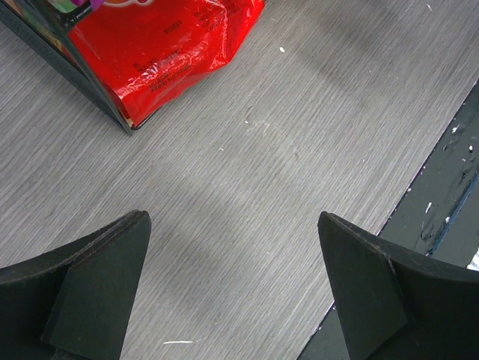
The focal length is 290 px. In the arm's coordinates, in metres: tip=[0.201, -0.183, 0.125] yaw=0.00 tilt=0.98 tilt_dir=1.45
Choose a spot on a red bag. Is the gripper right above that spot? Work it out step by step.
Red bag: pixel (148, 49)
Spot straight below the gripper: (210, 214)
Gap right in the image: about -0.049 m
Gap up in the image: about 0.105 m
Image right, in the arm's axes = (cos(yaw), sin(yaw)) = (cos(0.00), sin(0.00)) = (1.000, 0.000)
Image up, in the arm's axes = (-sin(yaw), cos(yaw)) = (0.000, 1.000)
Move = gap right * image right + gap up * image up = -0.049 * (1.000, 0.000) + 0.105 * (0.000, 1.000) = (-0.049, 0.105) m
Target = tip + move = (0.201, -0.183) + (-0.049, 0.105) = (0.152, -0.078) m
Distance to move = sqrt((-0.049)^2 + 0.105^2) = 0.116 m
Lined up (within 0.02 m)? 0.116 >= 0.02, so no
